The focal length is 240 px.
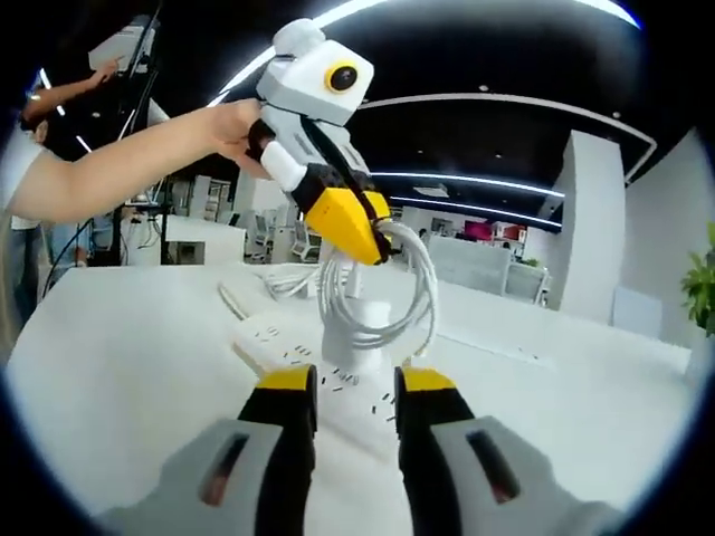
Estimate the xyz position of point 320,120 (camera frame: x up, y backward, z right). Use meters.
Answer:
(0.121, -0.166, -0.030)

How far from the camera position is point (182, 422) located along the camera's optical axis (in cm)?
10.0

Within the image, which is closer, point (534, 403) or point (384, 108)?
point (534, 403)

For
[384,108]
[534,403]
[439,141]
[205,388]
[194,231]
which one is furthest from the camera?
[439,141]

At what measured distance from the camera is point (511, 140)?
2467 millimetres

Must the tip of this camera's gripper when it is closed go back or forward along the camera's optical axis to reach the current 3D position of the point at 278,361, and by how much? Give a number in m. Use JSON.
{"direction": "forward", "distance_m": 0.064}

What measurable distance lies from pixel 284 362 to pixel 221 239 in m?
2.036

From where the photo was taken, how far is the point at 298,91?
0.128m

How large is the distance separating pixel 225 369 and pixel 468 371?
0.271 m

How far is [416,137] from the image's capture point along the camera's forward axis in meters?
3.376

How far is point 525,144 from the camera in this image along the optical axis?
239.1 cm

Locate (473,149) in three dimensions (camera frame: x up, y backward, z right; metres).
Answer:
(1.898, -3.127, 1.873)

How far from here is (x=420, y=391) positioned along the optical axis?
3.34 inches

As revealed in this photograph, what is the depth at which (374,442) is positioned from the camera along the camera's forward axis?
131mm

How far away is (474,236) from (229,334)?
16.068 feet

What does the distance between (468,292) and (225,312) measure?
79.0 centimetres

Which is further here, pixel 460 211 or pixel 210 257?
pixel 460 211

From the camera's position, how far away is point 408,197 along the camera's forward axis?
194.16 inches

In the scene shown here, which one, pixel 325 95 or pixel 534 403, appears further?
pixel 534 403

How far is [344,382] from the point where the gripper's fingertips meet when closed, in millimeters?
48

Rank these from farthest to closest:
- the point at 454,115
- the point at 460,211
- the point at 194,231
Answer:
1. the point at 460,211
2. the point at 454,115
3. the point at 194,231

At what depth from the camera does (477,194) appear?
4.480 m

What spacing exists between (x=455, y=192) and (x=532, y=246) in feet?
6.774

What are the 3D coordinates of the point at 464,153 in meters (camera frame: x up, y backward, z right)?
(1.918, -3.367, 1.817)

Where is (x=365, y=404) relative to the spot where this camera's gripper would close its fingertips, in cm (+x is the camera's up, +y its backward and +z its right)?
(-4.5, -2.2, -0.5)

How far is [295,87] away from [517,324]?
24.48 inches

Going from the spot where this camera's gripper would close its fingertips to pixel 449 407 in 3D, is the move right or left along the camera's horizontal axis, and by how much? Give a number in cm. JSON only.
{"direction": "right", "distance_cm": 2.3}
